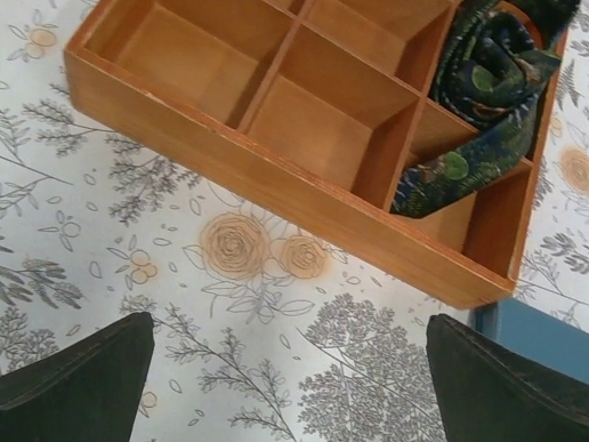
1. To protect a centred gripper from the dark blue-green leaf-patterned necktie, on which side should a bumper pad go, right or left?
right
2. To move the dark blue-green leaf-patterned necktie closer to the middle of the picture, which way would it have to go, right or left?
left
